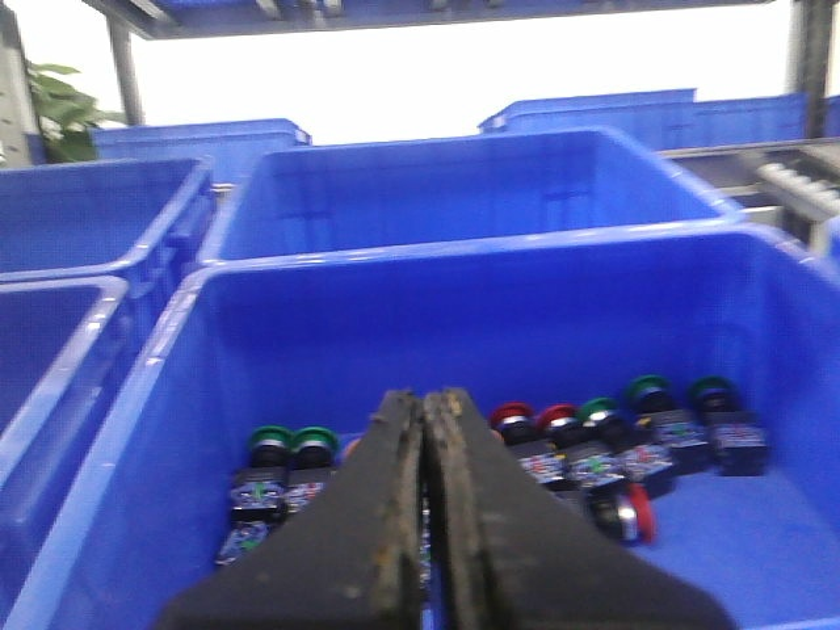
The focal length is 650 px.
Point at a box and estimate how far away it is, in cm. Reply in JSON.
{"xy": [313, 200], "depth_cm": 74.3}
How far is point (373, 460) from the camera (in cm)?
8.6
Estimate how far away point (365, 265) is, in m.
0.453
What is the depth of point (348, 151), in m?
0.722
